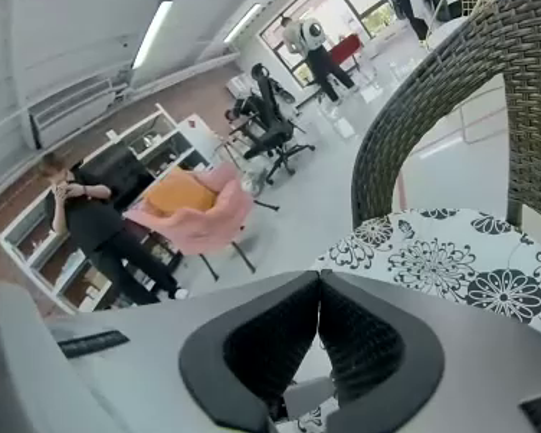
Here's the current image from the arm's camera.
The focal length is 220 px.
Less than 600 centimeters between the lens and the point at 317,2?
1. Yes
2. No
1.
How much distance separates the camera from the point at 435,74?
1. 18 centimeters
2. 35 centimeters
3. 5 centimeters
4. 9 centimeters
1.
please estimate depth for the point at 123,166
1. 256 centimeters
2. 444 centimeters
1.
At what distance from the camera does the point at 171,294 appear?
1. 654 centimeters
2. 1165 centimeters
3. 206 centimeters
4. 367 centimeters
3.
what depth is the point at 229,180 at
1. 90 centimeters
2. 301 centimeters
3. 164 centimeters
3.
Depth reading at the point at 497,62?
1. 2 centimeters
2. 10 centimeters
3. 5 centimeters
4. 1 centimeter
2.
How far back from the lens is the point at 261,253?
1. 157 centimeters
2. 394 centimeters
3. 249 centimeters
1.
How far off is the point at 123,166 from the point at 261,253?
1. 222 centimeters
2. 617 centimeters
3. 133 centimeters
4. 370 centimeters
1.
